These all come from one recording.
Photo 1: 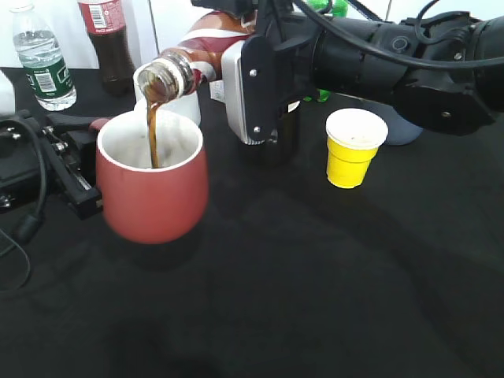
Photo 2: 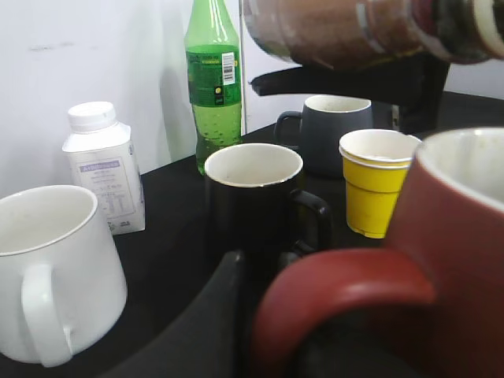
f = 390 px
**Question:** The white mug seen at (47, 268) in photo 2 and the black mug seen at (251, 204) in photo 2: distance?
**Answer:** 136 mm

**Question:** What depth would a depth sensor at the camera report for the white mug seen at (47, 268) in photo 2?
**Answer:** 221 mm

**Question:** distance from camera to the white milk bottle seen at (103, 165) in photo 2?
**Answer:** 343 mm

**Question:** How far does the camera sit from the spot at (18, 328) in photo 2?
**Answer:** 232 mm

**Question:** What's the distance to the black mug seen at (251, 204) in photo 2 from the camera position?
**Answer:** 286 mm

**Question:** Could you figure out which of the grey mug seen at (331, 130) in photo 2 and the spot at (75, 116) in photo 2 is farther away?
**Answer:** the grey mug seen at (331, 130) in photo 2

